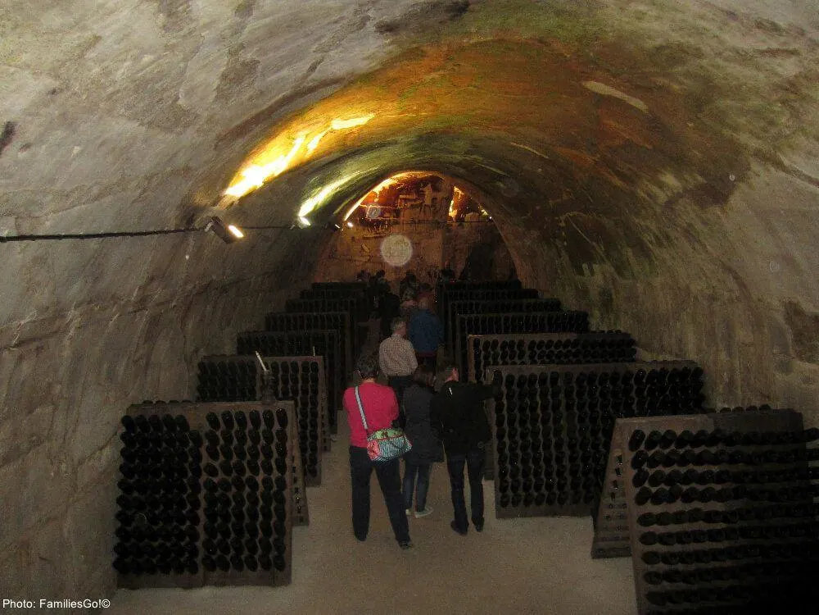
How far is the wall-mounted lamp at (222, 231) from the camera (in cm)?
544.1
